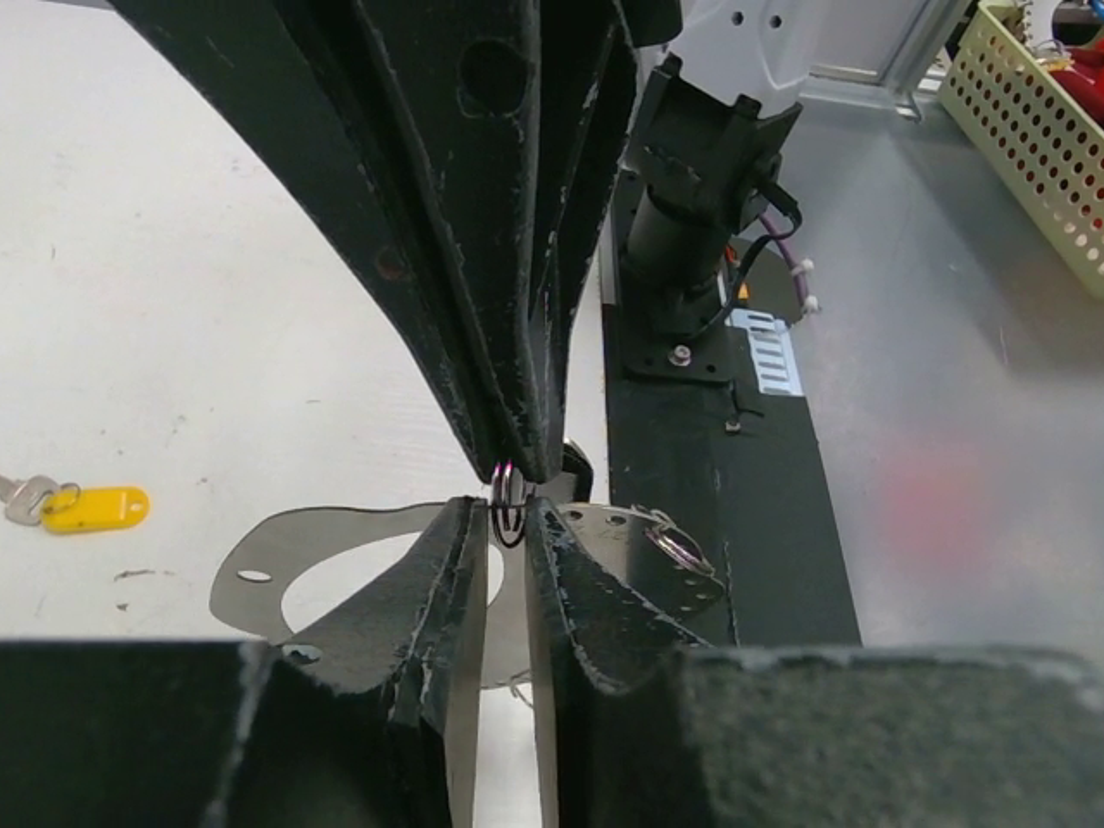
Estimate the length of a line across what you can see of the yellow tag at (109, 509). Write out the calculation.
True size ≈ 4.9 cm
Edge pixels: (42, 509), (147, 509)
Size in pixels = 147 - 42 = 105 px
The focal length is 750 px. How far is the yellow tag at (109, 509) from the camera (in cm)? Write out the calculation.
Depth = focal length · true size / size in pixels = 750 · 4.9 / 105 = 35.0 cm
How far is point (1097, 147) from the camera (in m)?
0.561
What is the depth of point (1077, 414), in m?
0.498
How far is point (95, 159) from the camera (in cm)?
50.9
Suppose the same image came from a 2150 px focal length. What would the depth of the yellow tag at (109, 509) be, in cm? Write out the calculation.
Depth = focal length · true size / size in pixels = 2150 · 4.9 / 105 = 100.3 cm
